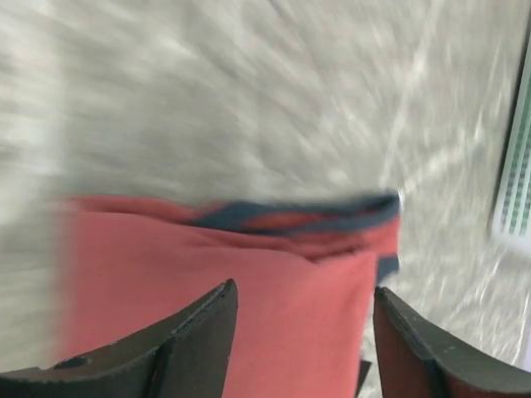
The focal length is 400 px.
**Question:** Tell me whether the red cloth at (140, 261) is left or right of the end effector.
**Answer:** left

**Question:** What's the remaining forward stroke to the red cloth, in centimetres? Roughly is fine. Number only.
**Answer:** 5

